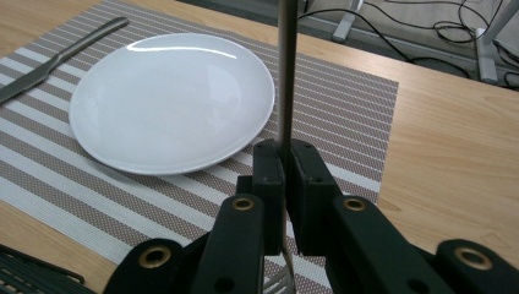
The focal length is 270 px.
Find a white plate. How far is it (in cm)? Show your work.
Location: (171, 102)
Edges: (70, 104), (272, 104)
Apparent span = 272 − 70 = 202 px
Actual span ≈ 19.6 cm
Depth = focal length × actual span ÷ apparent span = 270 × 19.6 ÷ 202 = 26.2 cm
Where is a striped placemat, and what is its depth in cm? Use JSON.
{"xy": [114, 208], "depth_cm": 21.4}
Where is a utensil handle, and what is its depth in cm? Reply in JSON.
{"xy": [118, 22], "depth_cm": 36.6}
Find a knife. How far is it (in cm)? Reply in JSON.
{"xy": [31, 79], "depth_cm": 29.3}
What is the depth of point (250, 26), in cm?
38.0
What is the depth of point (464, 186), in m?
0.238
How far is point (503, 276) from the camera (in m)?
0.051
